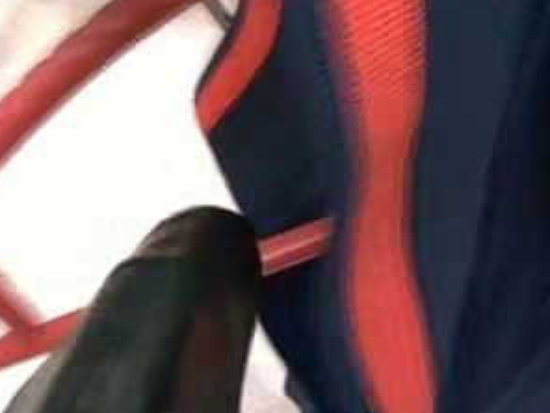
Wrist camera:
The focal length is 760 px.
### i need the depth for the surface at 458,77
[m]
0.089m

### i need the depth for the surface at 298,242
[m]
0.105m

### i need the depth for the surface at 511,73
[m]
0.099m

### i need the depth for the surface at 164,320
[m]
0.068m

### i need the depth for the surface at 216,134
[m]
0.108m

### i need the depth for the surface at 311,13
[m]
0.074m

